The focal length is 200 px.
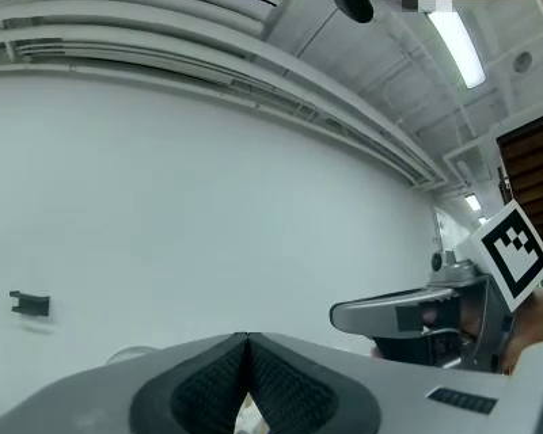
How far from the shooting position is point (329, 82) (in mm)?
1307

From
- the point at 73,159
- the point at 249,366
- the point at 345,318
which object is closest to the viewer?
the point at 249,366

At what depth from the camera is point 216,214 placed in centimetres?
112.3

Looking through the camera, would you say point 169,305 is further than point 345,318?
Yes

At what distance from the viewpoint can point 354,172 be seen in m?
2.083

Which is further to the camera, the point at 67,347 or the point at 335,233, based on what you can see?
the point at 335,233

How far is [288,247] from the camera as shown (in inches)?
52.39

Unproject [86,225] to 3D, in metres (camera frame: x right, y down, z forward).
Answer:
(-0.861, 0.027, 0.732)

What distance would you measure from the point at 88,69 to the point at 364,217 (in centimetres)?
246.9

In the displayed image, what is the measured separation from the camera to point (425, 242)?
2.792 m

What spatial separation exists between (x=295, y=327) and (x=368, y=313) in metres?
1.200

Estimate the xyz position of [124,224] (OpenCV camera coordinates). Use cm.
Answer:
(-70.6, 2.7, 83.6)

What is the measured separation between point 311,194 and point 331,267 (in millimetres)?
580

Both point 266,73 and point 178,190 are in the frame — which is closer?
point 178,190

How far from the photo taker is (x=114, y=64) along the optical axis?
0.968m

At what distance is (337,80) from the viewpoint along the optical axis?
65.60 inches

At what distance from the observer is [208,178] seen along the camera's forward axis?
1164mm

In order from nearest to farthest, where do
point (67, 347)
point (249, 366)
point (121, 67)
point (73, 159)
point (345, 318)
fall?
point (249, 366) → point (345, 318) → point (67, 347) → point (73, 159) → point (121, 67)

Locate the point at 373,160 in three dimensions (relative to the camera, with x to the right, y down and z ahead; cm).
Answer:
(128.3, -70.7, 245.9)

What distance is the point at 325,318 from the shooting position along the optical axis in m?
1.333

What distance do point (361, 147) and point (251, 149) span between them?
1213mm

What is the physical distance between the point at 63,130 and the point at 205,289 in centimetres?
120.6

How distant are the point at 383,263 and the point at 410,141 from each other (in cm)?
126.4
